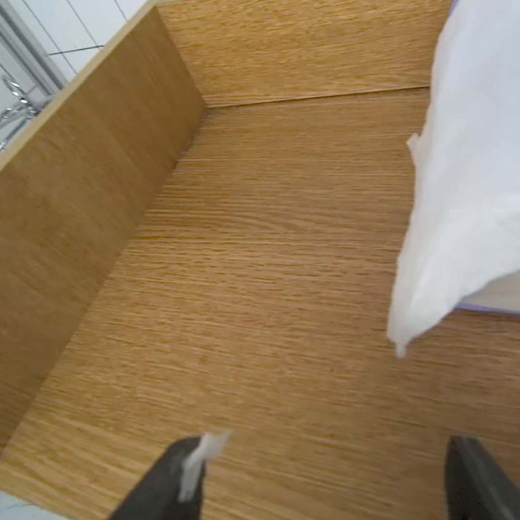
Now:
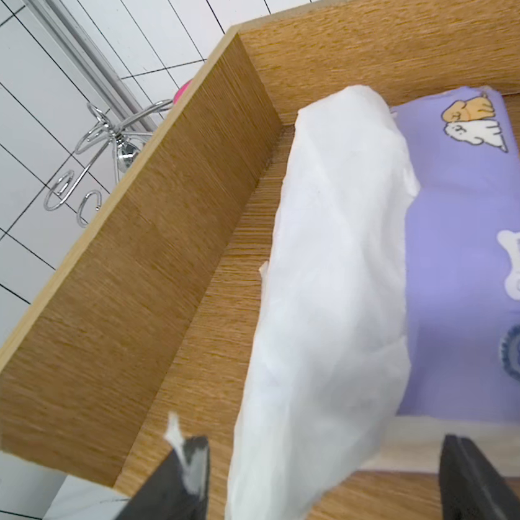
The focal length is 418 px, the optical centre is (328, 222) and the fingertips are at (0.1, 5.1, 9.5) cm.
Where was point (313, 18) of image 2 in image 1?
out of view
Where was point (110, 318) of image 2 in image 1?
out of view
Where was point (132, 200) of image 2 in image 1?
[18, 170]
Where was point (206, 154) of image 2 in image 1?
[113, 129]
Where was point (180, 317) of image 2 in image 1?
[76, 300]
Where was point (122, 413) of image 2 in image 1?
out of view
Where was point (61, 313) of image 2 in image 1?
out of view
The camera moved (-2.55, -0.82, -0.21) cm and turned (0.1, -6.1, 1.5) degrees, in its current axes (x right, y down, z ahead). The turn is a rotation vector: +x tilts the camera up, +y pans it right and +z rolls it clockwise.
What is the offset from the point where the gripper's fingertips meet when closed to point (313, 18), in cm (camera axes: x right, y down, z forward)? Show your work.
In image 1: out of view, so can't triangulate
Depth ~ 26.6 cm
Right of the camera ~ -1.0 cm
Down from the camera ~ -12.1 cm
Offset = (right, down, depth) - fingertips = (-1.0, -12.1, 26.6) - (0.1, 5.1, 9.5) = (-1.1, -17.2, 17.1) cm
Between the fingers? no
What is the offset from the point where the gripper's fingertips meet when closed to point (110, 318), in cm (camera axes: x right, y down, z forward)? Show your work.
In image 1: out of view, so can't triangulate
Depth ~ 20.5 cm
Right of the camera ~ -10.7 cm
Down from the camera ~ 4.4 cm
Offset = (right, down, depth) - fingertips = (-10.7, 4.4, 20.5) - (0.1, 5.1, 9.5) = (-10.8, -0.7, 11.0) cm
Between the fingers? no
